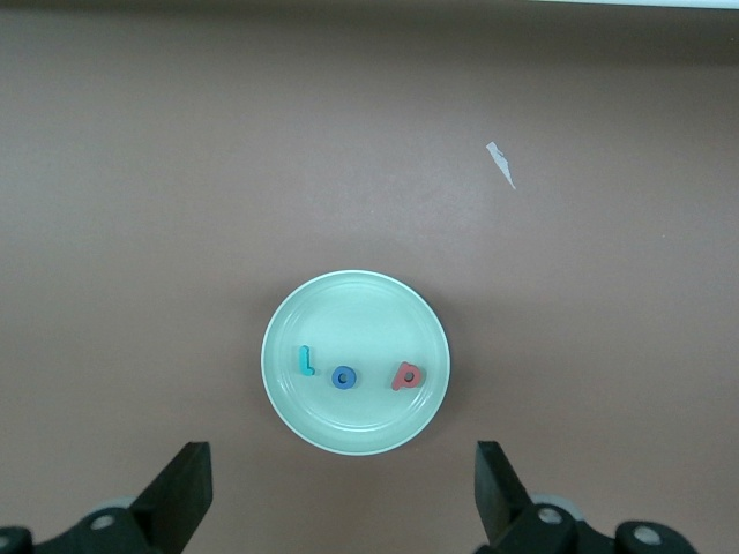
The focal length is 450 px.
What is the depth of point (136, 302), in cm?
50.2
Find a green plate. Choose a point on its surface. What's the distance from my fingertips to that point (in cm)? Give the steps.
Where the fingertips would meet: pixel (344, 451), depth ≈ 16.4 cm
Green plate: pixel (358, 320), depth ≈ 48.3 cm
Forward = object depth - fingertip depth = 48.3 - 16.4 = 31.9 cm
Right of the fingertips ≈ -0.5 cm
Down from the fingertips ≈ -2.1 cm
Straight-line distance = sqrt(forward^2 + right^2 + down^2) = sqrt(31.9^2 + (-0.5)^2 + (-2.1)^2) = 32.0 cm
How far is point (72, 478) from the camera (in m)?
0.527
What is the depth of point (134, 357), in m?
0.508
